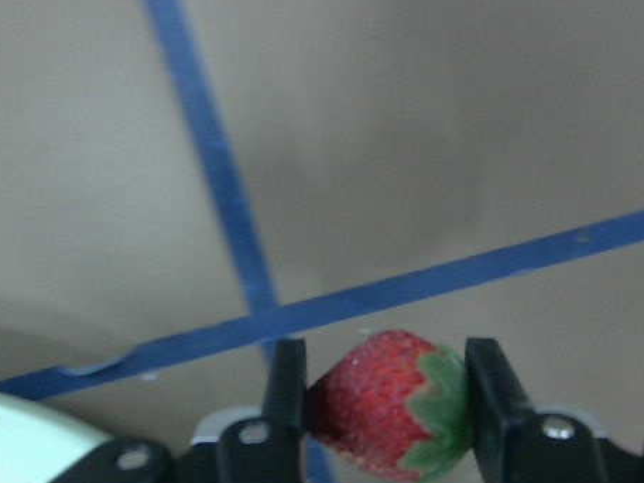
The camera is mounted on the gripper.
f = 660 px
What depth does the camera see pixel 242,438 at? The camera is 11.0 cm from pixel 242,438.
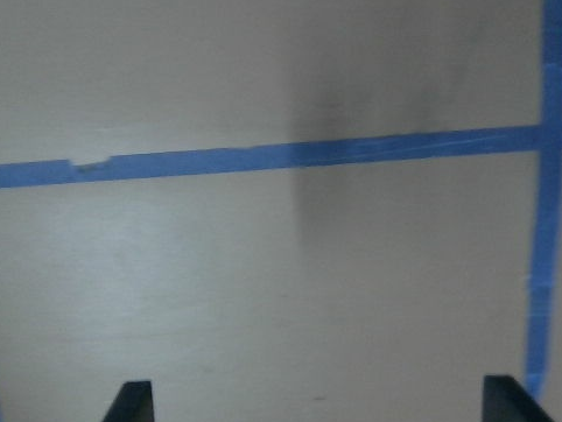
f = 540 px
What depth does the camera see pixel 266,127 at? The camera is 21.2 cm from pixel 266,127.
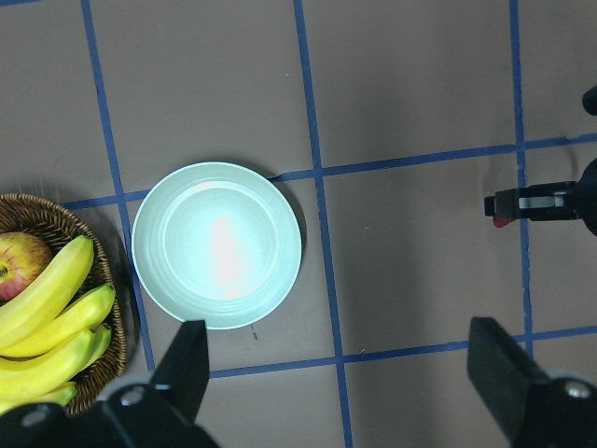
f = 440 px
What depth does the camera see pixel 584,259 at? The camera is 52.9 cm from pixel 584,259.
